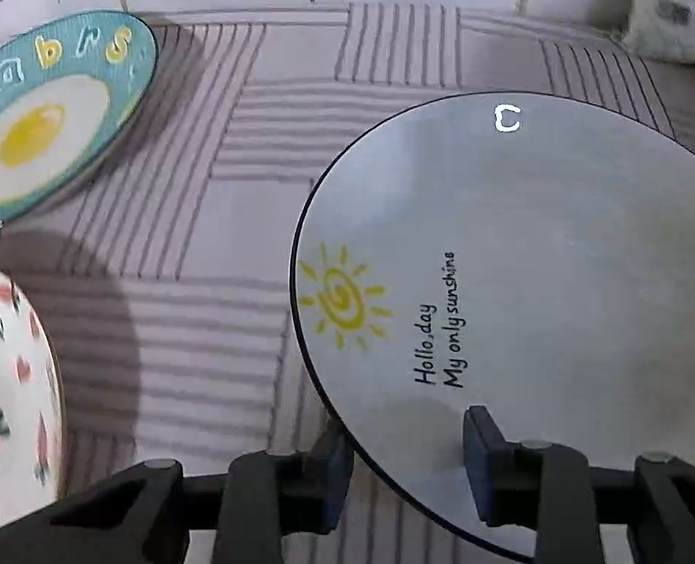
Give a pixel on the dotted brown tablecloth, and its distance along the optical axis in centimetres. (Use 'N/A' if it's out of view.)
N/A
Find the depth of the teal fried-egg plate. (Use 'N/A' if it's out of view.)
Looking through the camera, the teal fried-egg plate is about 30.8 cm away.
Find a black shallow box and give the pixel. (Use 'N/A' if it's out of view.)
N/A
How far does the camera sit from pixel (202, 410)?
From the lens, pixel (202, 410) is about 21.4 cm away.
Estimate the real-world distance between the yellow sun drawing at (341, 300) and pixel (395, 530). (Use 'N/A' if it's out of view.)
The real-world distance between the yellow sun drawing at (341, 300) and pixel (395, 530) is approximately 8.8 cm.
